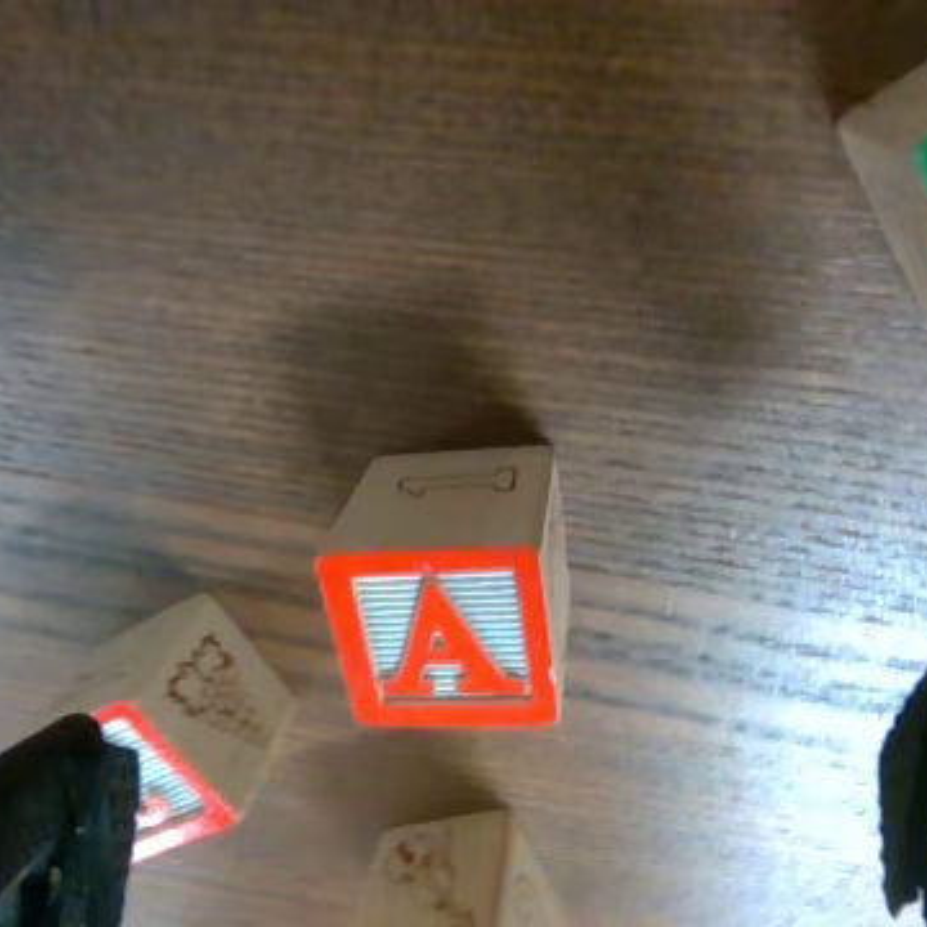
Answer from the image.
When shrinking the frame from the left edge only, which survives the crop longest, the cube at (181, 691) or the block at (446, 552)? the block
If the goal is to get the cube at (181, 691) nearer the photo's vertical midline, should I tap its right or left side? left
